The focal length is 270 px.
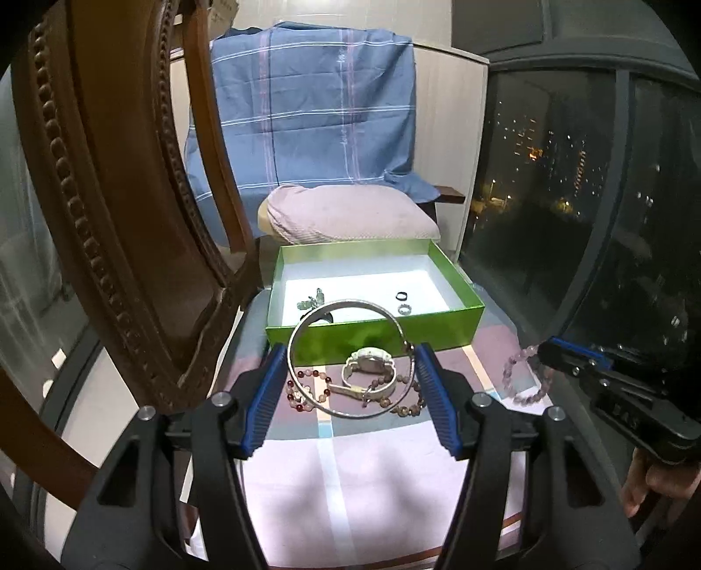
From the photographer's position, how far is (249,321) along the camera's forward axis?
1.169ft

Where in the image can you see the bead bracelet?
(525,377)

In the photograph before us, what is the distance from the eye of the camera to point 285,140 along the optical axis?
93.8 cm

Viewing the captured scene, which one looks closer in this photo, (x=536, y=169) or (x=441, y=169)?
(x=536, y=169)

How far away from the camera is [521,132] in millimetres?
815

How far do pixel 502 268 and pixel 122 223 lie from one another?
124.3 cm

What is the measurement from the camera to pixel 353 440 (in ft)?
0.802

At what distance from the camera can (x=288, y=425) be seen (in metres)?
0.257

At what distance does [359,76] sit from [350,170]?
40.6 centimetres

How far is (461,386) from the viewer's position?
0.275 feet

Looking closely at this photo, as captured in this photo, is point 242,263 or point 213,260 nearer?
point 213,260

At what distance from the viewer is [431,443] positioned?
0.779 feet

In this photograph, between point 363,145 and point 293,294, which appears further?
point 363,145

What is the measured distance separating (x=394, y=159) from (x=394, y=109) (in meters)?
0.218

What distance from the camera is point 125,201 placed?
145 mm

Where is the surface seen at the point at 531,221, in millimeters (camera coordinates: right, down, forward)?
(698, -217, 852)

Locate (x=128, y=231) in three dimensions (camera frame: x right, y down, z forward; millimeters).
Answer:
(-166, -35, 148)

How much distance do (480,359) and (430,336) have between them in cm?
8.7
